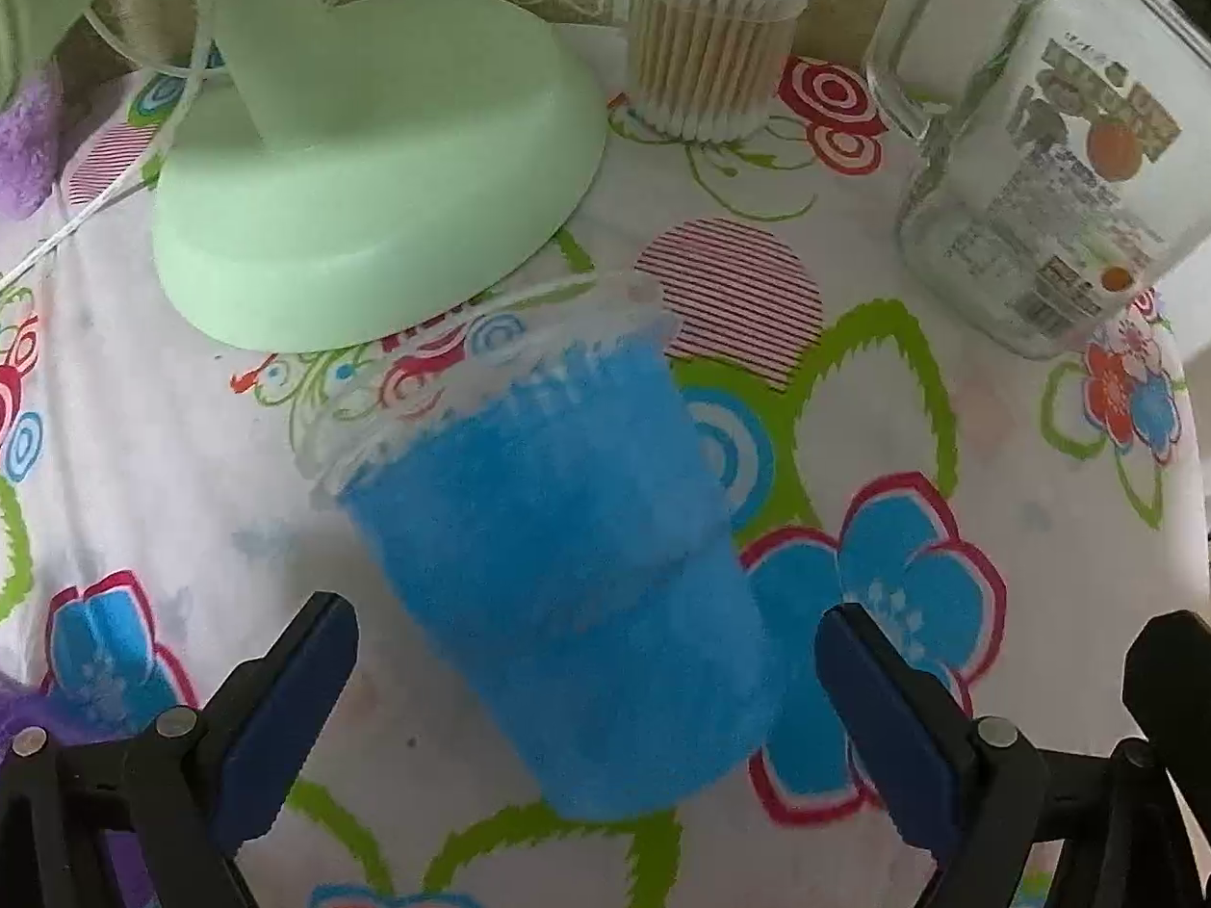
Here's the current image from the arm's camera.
Query: Scanning the photo from top to bottom, do you reach the blue cup after the green desk fan?
Result: Yes.
Query: If I tell someone to run a cable straight from the camera to one object, which needs more cable, the green desk fan or the blue cup?
Result: The green desk fan.
Query: Suppose a cable pulls the green desk fan and the blue cup toward the lens at the same speed. Does the green desk fan arrive first?
Result: No.
